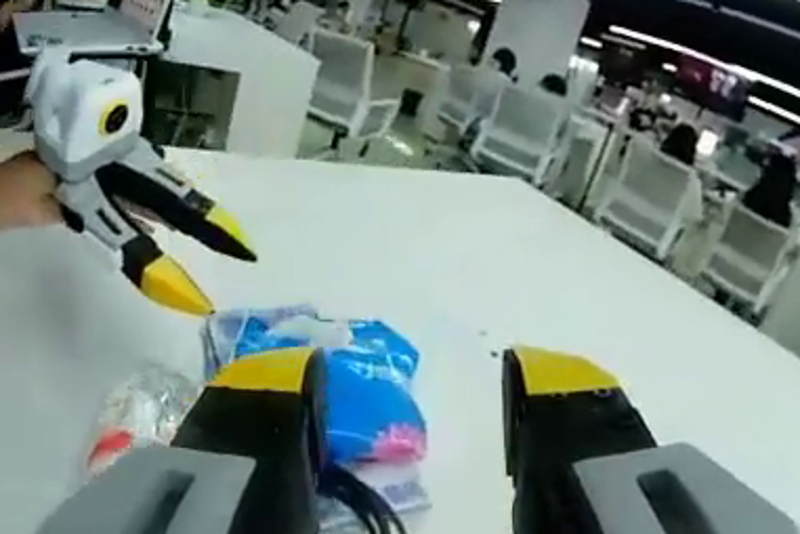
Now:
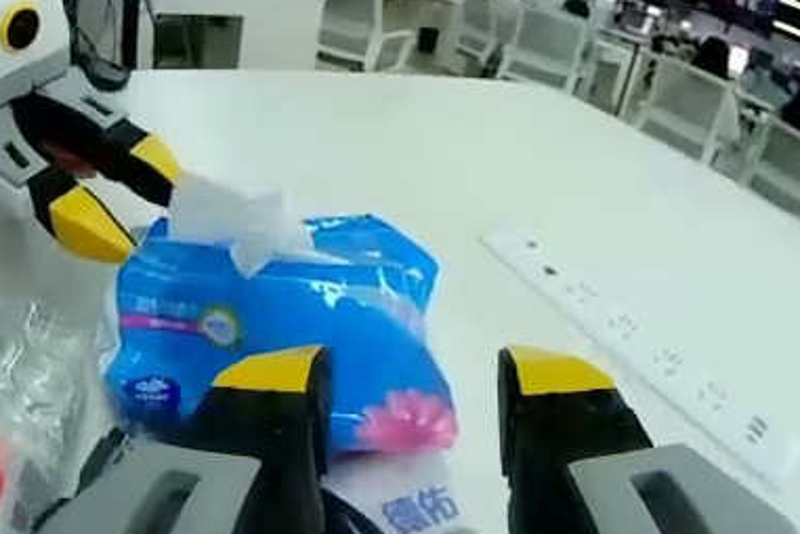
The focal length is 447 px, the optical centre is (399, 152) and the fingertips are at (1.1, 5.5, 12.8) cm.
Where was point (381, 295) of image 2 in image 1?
[388, 371]
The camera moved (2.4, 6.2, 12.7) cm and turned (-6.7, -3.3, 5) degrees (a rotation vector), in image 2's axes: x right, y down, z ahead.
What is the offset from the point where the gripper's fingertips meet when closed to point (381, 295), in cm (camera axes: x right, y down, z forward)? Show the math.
In image 1: (388, 371)
Lens distortion: large, but it has little effect on this depth
Without the rotation = (388, 371) rotated by (6.7, 3.3, -5) degrees = (430, 309)
Disparity in x = 430 - 381 = 49 px
Pixels from centre = 430 - 399 = 31 px
Depth = (focal length × move right - pixels from centre × move ahead) / disparity = (447 × 2.4 - 31 × 12.7) / 49 = (1072.8 - 393.7) / 49 = 679.1 / 49 = 13.9 cm
Right of the camera ≈ -0.6 cm
Down from the camera ≈ 4.6 cm
Offset = (right, down, depth) - fingertips = (-0.6, 4.6, 13.9) - (1.1, 5.5, 12.8) = (-1.7, -0.9, 1.1) cm
Between the fingers? maybe
